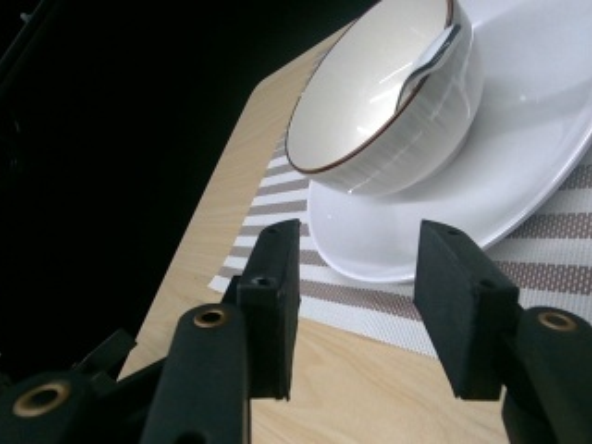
Comparing point 570,37 and point 311,58, the smaller distance from the camera belongs to point 570,37.
In camera coordinates, point 583,204 has a depth of 15.6 centimetres.
Depth-wise, of point 241,135 and point 208,84, the nearer is point 241,135.
A straight line from point 570,37 to point 583,204 would be 8.8 centimetres long.
From the viewpoint of this photo, point 354,211 is 26.5 centimetres away.
